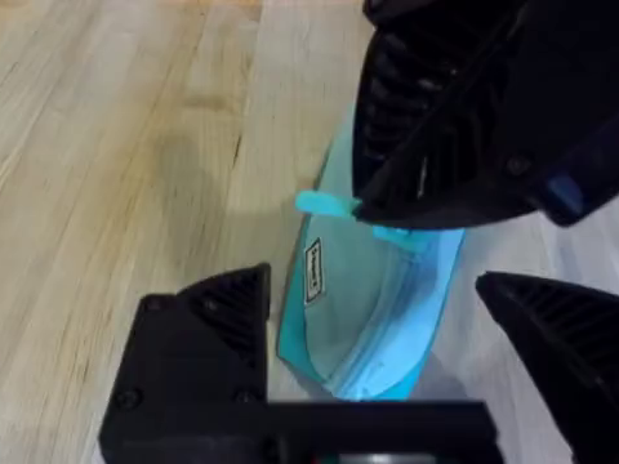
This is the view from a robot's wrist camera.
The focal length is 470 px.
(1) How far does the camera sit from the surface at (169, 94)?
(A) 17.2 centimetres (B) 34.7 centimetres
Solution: B
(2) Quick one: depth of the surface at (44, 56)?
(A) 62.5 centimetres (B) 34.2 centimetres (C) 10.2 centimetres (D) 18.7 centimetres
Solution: B
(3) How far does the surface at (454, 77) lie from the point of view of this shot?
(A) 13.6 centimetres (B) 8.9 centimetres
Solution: A
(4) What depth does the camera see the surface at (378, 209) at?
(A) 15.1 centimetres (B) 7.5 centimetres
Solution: A
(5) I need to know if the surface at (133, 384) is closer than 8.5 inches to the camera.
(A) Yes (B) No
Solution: A
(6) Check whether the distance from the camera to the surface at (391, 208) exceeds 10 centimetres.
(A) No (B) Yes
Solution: B
